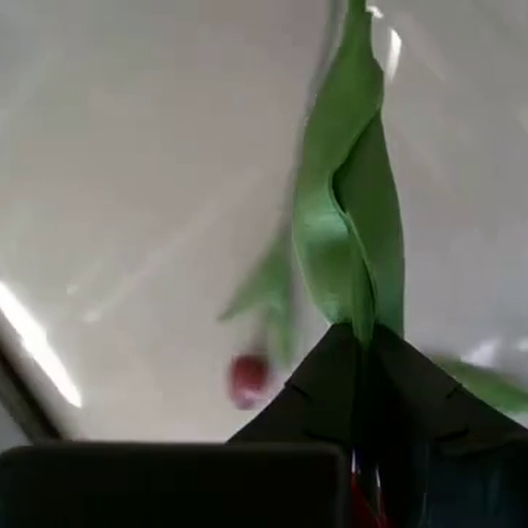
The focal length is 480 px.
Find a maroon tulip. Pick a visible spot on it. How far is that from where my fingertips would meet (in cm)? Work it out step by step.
Where the fingertips would meet: at (362, 351), depth ≈ 11.0 cm
Maroon tulip: at (248, 365), depth ≈ 40.4 cm
Ahead = object depth − fingertip depth = 40.4 − 11.0 = 29.4 cm
Right of the fingertips ≈ -6.9 cm
Down from the fingertips ≈ 6.4 cm
Distance = √(ahead² + right² + down²) = √(29.4² + (-6.9)² + 6.4²) = 30.9 cm
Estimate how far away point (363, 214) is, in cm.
9.6
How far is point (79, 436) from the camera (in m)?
0.507
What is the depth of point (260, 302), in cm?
40.3
